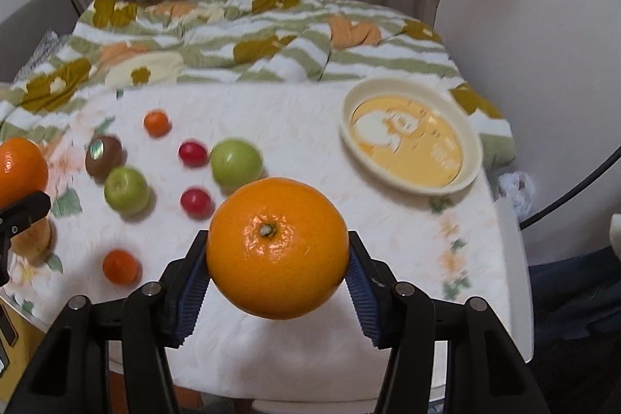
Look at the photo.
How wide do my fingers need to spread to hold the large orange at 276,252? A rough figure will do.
0.05 m.
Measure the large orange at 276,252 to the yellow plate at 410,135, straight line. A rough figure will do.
0.30 m.
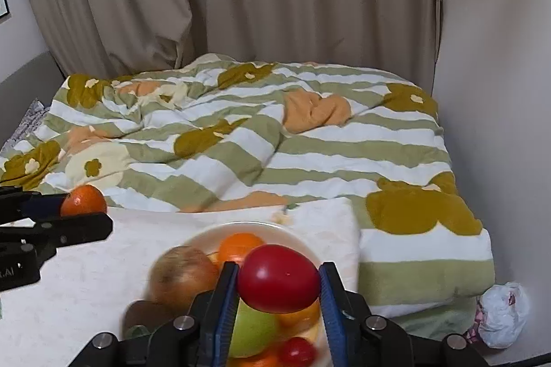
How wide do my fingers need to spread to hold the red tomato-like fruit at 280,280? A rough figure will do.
0.03 m.
